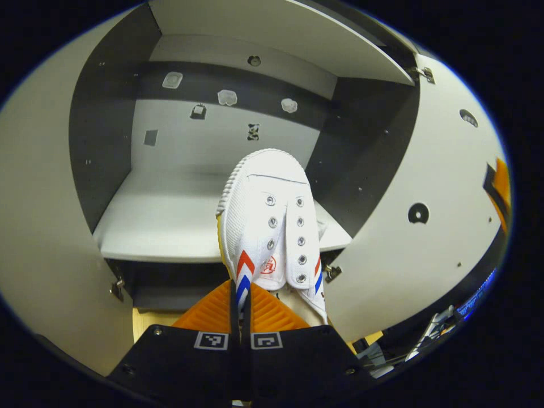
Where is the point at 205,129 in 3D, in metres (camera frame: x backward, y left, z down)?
(-0.347, 0.138, -0.187)

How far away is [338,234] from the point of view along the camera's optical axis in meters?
0.374

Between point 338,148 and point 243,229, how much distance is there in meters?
0.390

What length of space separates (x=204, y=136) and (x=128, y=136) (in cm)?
16.9

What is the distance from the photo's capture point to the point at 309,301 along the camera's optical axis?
0.462ft

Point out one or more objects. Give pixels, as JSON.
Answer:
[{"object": "white canvas shoe", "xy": [270, 209]}]

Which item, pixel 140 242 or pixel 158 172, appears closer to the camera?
pixel 140 242

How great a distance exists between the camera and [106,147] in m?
0.169

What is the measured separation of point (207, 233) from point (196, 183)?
0.160 m

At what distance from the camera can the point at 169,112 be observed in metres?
0.286

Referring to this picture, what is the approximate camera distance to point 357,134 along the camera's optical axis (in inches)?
14.36

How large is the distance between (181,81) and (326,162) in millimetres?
411

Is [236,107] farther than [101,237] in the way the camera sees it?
Yes

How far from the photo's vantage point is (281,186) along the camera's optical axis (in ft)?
0.527

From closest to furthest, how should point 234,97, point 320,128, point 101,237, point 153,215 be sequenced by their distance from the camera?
point 101,237 → point 153,215 → point 234,97 → point 320,128

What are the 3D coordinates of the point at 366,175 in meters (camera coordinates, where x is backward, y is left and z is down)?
(-0.351, -0.206, -0.069)

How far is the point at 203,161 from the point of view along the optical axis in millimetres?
394

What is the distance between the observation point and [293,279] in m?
0.146
